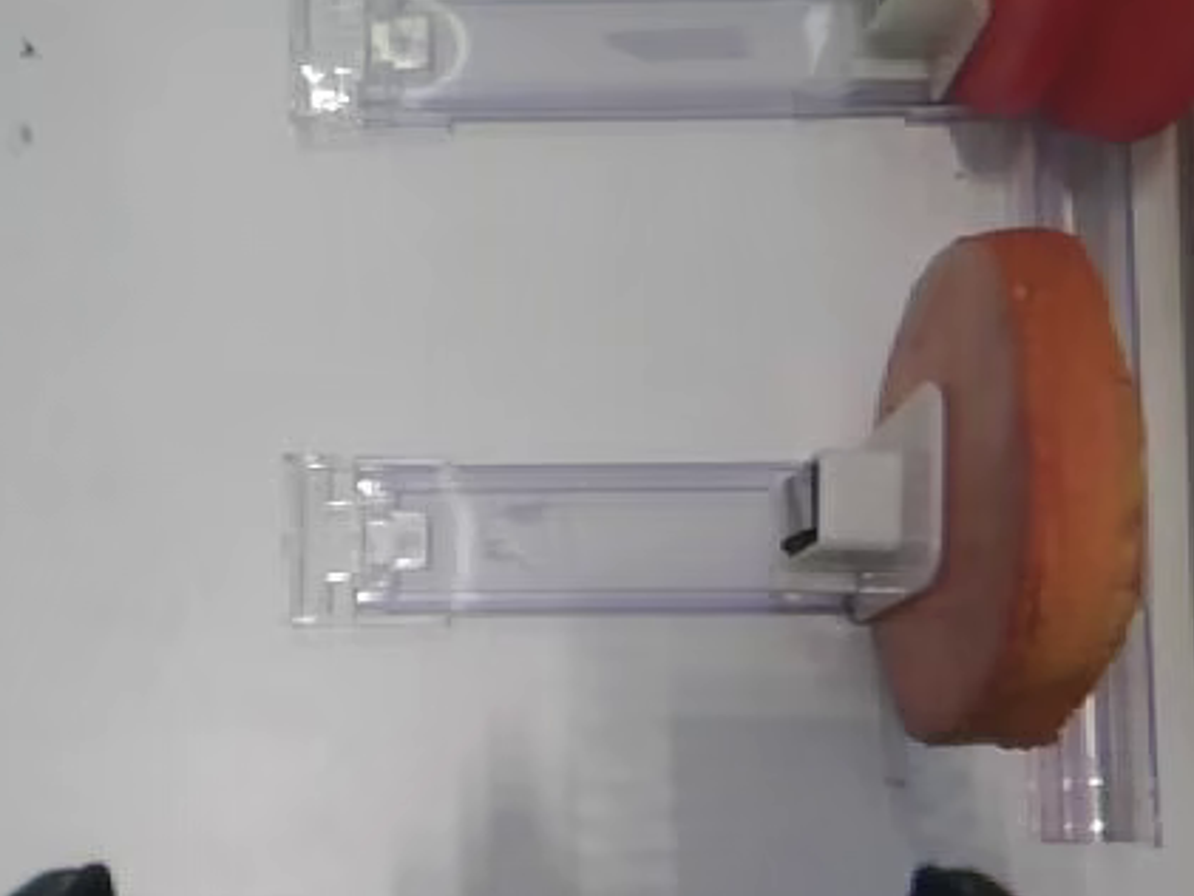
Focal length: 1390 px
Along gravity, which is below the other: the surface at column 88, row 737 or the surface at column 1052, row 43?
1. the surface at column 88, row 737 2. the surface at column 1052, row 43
1
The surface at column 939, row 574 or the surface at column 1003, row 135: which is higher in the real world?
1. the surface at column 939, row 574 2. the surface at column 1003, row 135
1
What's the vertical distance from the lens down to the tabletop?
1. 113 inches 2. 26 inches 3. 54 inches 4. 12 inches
4
